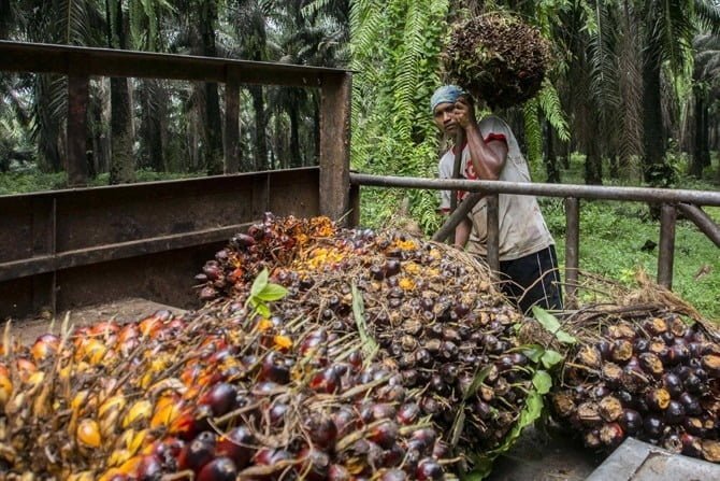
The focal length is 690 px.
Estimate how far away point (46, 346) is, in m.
1.26
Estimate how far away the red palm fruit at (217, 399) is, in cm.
105.3
